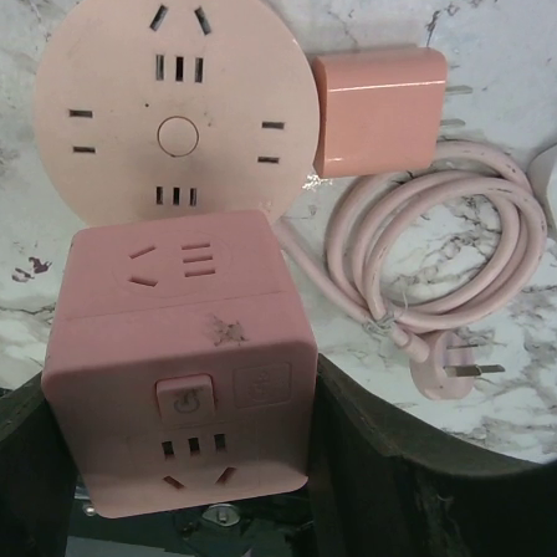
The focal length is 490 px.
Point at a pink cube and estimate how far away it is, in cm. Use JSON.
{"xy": [178, 376], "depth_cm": 10.2}
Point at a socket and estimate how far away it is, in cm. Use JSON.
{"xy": [175, 105], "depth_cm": 16.5}
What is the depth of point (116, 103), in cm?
16.4
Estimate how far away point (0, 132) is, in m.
0.20
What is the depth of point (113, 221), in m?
0.19
